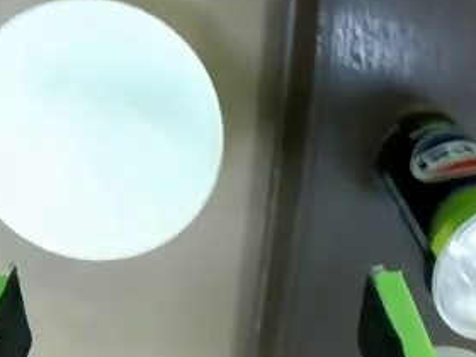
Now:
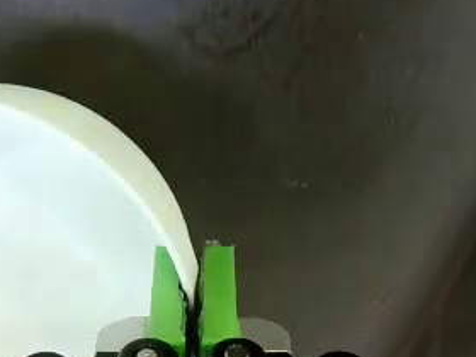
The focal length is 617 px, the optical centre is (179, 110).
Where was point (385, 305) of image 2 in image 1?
out of view
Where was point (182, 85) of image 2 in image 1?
out of view
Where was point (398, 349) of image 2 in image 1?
out of view
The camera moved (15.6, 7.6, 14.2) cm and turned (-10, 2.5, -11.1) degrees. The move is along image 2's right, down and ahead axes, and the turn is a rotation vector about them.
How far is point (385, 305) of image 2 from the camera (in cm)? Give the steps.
In image 1: out of view, so can't triangulate
Depth ≈ 21.6 cm
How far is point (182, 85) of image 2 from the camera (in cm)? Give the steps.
In image 1: out of view, so can't triangulate
Depth ≈ 18.6 cm
